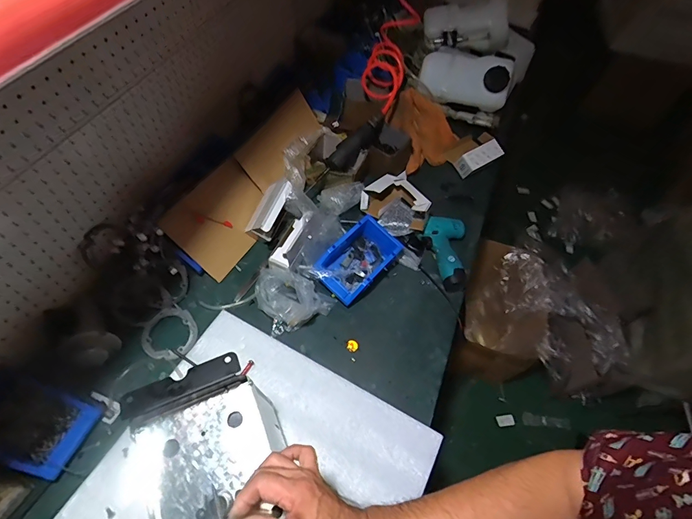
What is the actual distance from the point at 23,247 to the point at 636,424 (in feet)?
6.25

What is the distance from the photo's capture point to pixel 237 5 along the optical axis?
0.90 metres

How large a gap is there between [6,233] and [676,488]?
839 mm

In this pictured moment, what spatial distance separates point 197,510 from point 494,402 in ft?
4.32

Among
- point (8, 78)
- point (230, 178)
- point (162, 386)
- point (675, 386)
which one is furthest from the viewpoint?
point (675, 386)

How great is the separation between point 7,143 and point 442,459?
1456 millimetres

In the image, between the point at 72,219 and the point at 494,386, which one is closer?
the point at 72,219

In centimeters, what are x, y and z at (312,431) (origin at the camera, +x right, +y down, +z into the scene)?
(-6.2, 31.6, 69.7)

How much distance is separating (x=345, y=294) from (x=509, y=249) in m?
0.92

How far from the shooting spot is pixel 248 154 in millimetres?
890

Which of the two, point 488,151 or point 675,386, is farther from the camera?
point 675,386

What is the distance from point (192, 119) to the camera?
893 mm

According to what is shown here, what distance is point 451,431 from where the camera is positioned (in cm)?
141.9

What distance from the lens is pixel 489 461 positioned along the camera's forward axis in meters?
1.39

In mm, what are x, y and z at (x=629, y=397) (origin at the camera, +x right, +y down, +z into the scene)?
(1084, 526, 1448)

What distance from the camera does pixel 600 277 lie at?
1.53 m

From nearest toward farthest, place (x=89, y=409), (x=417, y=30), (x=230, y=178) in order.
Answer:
(x=89, y=409) → (x=230, y=178) → (x=417, y=30)

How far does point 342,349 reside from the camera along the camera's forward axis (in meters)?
0.79

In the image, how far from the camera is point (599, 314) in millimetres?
1274

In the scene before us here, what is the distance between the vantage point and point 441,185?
1044 mm

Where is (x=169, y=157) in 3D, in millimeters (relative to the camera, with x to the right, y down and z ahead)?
(-401, -232, 863)

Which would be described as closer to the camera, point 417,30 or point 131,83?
point 131,83

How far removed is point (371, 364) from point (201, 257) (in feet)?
1.42
